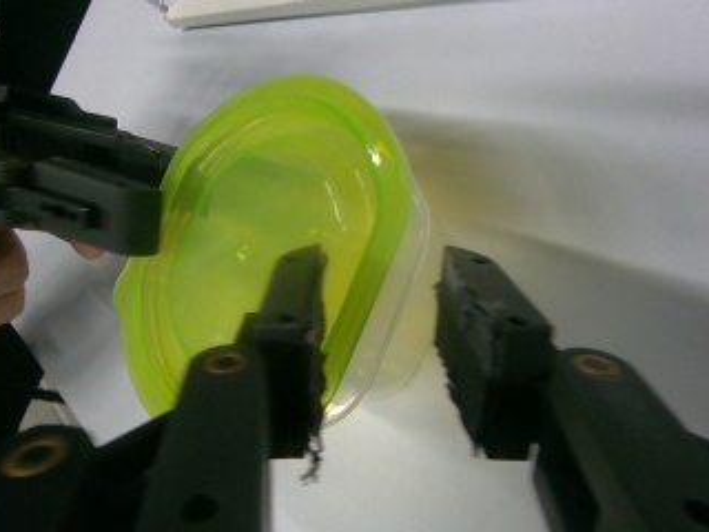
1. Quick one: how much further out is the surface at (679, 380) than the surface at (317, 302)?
about 0.031 metres
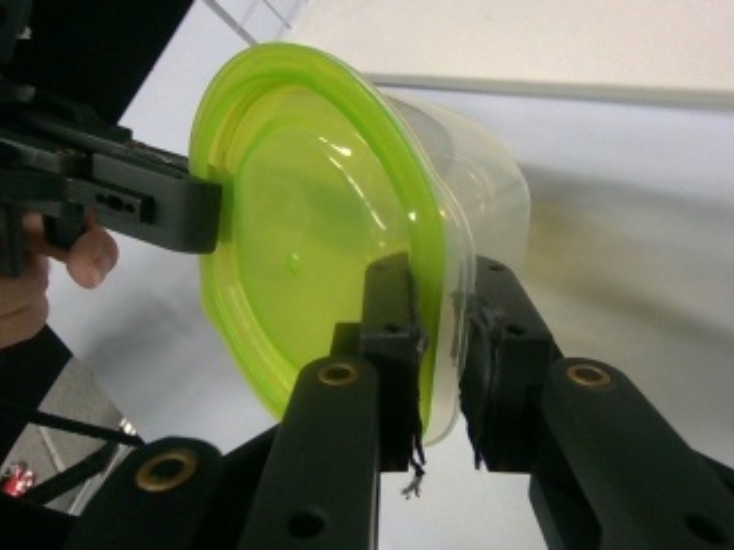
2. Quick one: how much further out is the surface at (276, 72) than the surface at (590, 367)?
about 0.043 metres
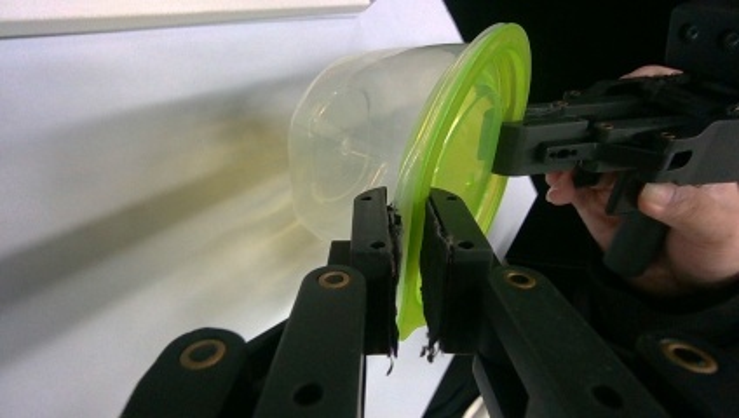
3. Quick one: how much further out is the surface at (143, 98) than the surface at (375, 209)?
about 0.066 metres
